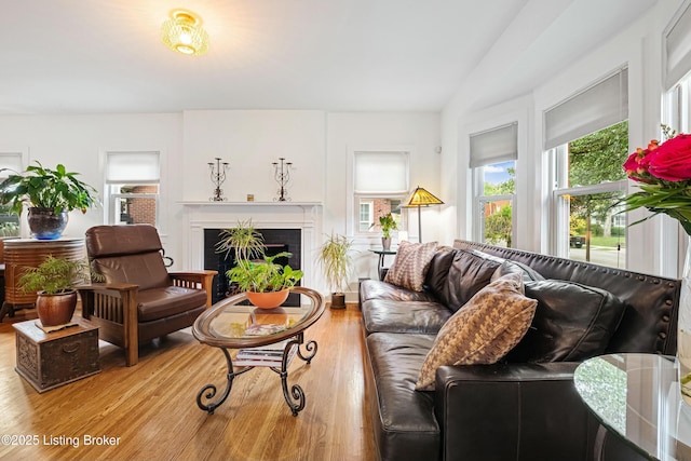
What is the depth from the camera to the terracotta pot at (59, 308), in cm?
211.3
